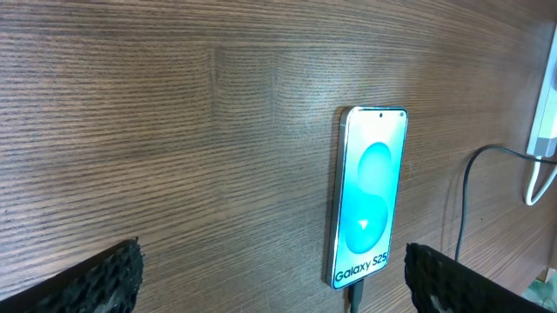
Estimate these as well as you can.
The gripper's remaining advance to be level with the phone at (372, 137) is 12.2 cm.
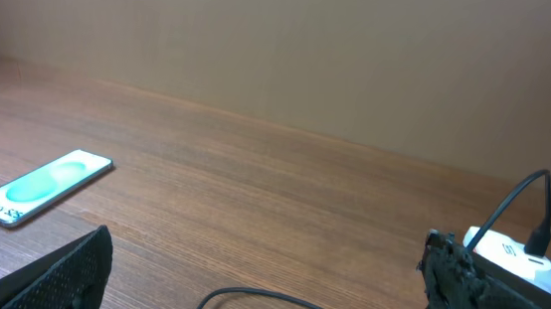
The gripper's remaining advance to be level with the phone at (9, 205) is 20.8 cm.
